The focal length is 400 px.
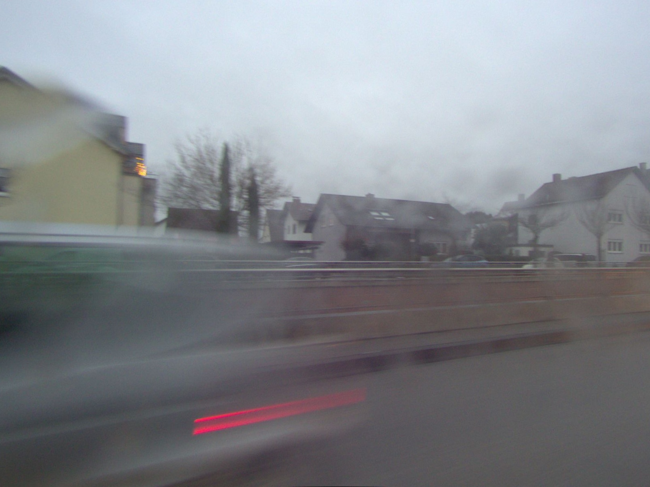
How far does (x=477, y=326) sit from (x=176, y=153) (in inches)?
916

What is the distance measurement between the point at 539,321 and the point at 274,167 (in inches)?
813

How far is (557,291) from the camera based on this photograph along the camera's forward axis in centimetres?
856

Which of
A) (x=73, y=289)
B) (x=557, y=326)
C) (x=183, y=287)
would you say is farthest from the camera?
(x=557, y=326)

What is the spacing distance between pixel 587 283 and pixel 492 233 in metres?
33.9

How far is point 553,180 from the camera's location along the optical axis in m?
44.6

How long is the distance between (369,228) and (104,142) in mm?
24845

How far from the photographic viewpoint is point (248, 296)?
258cm

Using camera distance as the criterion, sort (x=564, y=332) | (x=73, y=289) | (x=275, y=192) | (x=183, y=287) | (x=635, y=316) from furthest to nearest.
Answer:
(x=275, y=192) > (x=635, y=316) > (x=564, y=332) > (x=183, y=287) > (x=73, y=289)

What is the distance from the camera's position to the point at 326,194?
44.4 metres

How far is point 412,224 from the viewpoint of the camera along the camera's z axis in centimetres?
4235

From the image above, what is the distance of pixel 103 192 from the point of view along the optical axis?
20718 mm

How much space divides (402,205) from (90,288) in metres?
46.0

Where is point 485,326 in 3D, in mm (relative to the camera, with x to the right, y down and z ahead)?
(2916, 1442, 7127)

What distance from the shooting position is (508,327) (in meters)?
7.27

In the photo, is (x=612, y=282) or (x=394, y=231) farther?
(x=394, y=231)

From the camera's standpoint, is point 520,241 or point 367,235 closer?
point 367,235

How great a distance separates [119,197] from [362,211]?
981 inches

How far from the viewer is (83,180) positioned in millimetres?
20311

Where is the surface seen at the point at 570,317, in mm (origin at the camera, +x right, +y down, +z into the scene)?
(5143, 1501, 8161)

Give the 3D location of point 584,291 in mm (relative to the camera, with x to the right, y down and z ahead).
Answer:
(5969, 1070, 8961)

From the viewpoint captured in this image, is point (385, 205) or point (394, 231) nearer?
point (394, 231)

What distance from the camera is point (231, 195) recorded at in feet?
92.5
